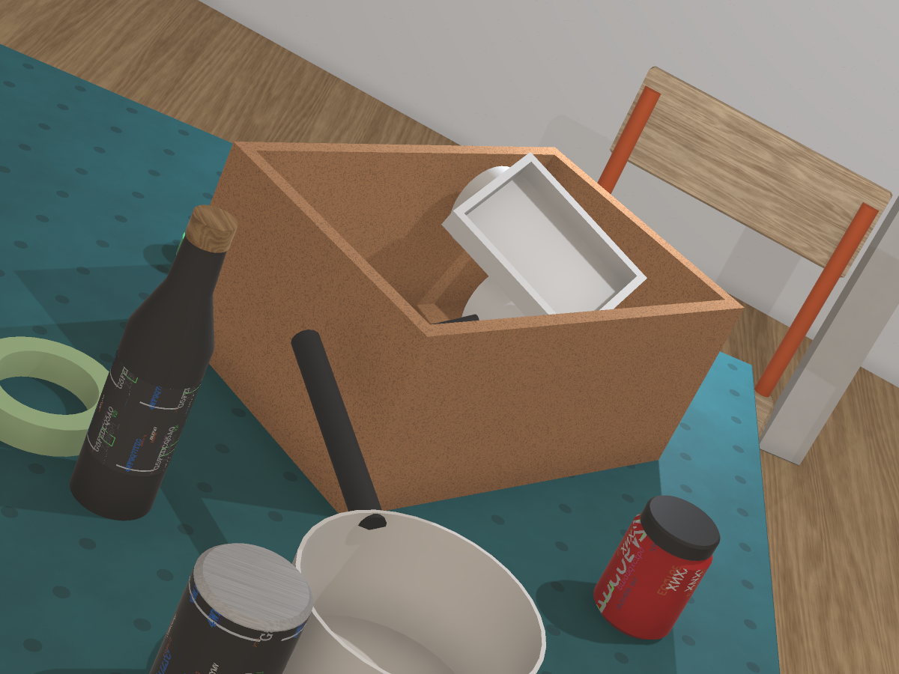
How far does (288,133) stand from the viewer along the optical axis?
405.1 centimetres

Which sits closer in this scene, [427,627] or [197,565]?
[197,565]

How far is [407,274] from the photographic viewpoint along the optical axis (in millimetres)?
1574

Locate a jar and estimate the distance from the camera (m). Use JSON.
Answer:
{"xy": [656, 568], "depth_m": 1.269}

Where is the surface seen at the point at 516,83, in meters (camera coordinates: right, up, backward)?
(0.168, 0.637, -4.302)

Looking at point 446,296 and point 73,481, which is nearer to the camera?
point 73,481

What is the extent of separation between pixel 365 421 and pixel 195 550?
6.33 inches

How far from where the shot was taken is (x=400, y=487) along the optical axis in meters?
1.310

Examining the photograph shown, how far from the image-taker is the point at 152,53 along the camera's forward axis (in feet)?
13.547

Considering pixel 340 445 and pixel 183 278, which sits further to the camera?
pixel 340 445

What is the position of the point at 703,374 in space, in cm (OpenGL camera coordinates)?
(22.3, -3.3, -150.4)

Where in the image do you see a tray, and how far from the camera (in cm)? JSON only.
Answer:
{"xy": [542, 244], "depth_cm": 147.0}

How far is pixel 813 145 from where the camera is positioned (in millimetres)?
4092

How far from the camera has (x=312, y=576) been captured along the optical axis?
3.738 feet

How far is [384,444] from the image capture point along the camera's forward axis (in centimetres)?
126.0

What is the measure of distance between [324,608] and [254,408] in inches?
9.18

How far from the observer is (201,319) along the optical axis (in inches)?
44.02

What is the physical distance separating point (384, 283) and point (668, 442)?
0.442 meters

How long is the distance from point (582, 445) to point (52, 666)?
54.9 cm
